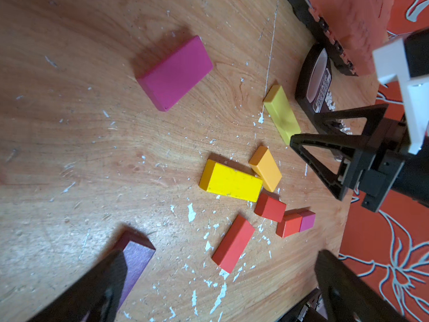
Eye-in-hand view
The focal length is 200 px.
sideways offset of the purple block near (138,259) from fingertips:
left 66 millimeters
fingertip advance needed to reach the purple block near (138,259):
41 millimeters
Cam-frame TCP up/down to face the purple block near (138,259):
down
